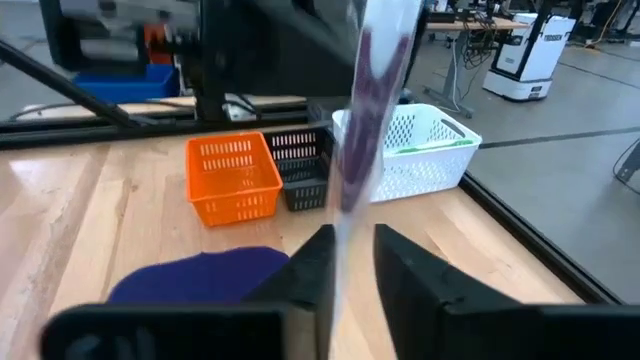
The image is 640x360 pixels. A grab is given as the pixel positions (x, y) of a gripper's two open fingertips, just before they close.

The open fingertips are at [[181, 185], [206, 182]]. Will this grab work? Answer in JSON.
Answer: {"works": true}

